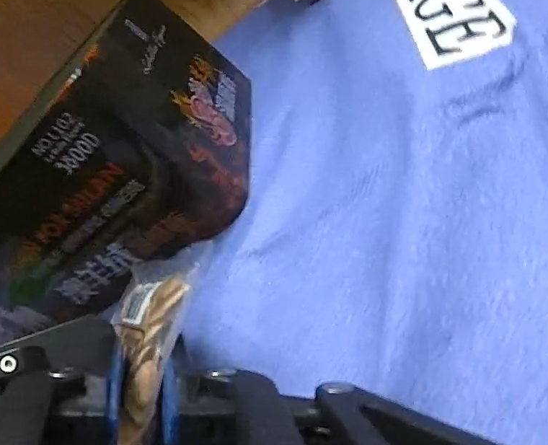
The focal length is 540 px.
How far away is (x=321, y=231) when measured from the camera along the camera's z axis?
180 millimetres

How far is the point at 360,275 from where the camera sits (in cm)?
15.7

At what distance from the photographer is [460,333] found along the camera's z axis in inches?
4.80

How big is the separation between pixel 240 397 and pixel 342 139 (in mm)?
126

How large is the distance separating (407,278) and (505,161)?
0.042 m

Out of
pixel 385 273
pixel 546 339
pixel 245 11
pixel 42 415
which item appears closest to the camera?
pixel 42 415

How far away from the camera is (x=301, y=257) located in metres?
0.179

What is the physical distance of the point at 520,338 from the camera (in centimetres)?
10.9

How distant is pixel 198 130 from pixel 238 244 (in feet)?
0.159

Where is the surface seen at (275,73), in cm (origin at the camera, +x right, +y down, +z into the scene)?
(0.2, -7.6, 26.8)

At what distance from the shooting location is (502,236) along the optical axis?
0.416 feet

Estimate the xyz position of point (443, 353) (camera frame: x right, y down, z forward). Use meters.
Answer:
(0.042, 0.030, 0.122)

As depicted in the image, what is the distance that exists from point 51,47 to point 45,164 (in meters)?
0.236

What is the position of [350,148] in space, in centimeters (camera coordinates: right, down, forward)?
(2.8, -2.6, 19.1)

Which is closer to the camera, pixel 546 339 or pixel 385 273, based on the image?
pixel 546 339

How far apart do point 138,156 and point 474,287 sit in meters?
0.127

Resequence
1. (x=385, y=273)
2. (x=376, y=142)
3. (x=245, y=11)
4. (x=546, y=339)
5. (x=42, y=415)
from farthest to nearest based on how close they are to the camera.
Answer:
(x=245, y=11) > (x=376, y=142) > (x=385, y=273) > (x=546, y=339) > (x=42, y=415)

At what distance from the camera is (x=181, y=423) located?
92 mm

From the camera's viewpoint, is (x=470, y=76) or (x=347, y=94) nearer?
(x=470, y=76)

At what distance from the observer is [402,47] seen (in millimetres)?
198

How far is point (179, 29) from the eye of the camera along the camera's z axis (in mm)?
256

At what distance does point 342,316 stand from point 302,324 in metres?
0.015

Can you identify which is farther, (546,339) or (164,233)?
(164,233)
